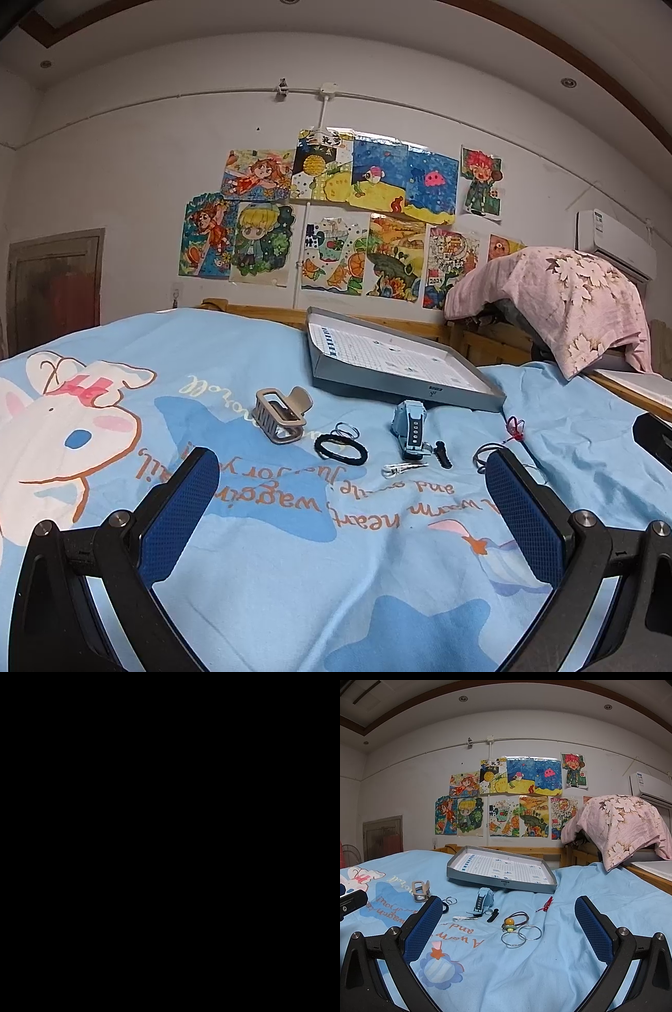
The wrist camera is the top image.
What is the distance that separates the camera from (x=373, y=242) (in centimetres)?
133.6

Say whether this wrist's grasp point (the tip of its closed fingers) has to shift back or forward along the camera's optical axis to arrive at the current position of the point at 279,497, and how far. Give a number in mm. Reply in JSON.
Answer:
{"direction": "forward", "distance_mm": 87}

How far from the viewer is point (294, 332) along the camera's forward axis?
1.801 ft

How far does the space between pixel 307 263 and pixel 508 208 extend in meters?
1.037

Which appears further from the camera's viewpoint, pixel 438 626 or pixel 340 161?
pixel 340 161

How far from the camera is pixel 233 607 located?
0.116 metres

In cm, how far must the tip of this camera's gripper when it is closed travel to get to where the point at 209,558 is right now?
12.1

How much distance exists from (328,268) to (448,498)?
1.177m

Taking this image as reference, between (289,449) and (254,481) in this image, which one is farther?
(289,449)

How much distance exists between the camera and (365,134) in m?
1.247

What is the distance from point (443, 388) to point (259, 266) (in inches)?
41.56

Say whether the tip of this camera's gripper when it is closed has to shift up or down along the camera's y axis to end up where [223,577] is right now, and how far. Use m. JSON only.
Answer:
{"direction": "down", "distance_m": 0.088}

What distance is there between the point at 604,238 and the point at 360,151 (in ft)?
4.510

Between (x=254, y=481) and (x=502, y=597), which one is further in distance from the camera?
(x=254, y=481)

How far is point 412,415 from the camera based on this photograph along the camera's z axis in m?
0.385

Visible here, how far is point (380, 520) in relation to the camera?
0.224 meters

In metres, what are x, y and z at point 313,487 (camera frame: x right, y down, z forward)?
(-0.019, 0.120, 0.234)

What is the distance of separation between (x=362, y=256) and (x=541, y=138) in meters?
1.326

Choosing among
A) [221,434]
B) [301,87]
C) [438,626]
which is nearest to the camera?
[438,626]

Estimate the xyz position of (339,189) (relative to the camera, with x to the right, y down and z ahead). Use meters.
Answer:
(0.006, -0.638, 1.286)

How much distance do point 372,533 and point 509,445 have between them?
26.7cm

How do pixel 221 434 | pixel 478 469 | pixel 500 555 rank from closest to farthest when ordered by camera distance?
pixel 500 555 → pixel 221 434 → pixel 478 469

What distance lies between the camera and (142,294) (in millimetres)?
1290

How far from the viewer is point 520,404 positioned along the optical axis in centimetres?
51.8

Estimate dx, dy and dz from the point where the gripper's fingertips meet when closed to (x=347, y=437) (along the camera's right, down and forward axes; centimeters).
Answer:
(0.6, 7.3, 23.1)

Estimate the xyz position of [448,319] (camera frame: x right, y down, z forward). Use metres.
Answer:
(0.507, -0.078, 1.386)

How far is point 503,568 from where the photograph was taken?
0.525 ft
